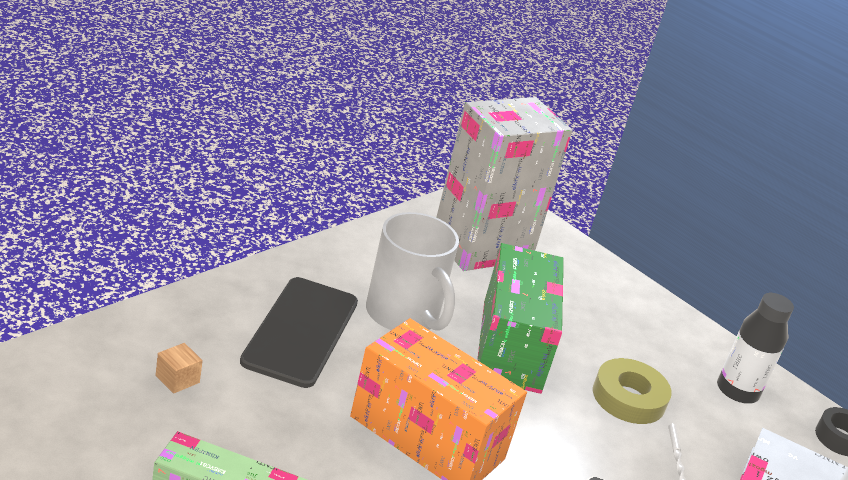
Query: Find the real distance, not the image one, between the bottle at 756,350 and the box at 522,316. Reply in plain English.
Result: Best guess: 234mm.
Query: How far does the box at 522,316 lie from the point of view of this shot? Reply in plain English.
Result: Around 1070mm.
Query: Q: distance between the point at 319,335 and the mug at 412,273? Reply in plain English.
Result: Straight line: 103mm.
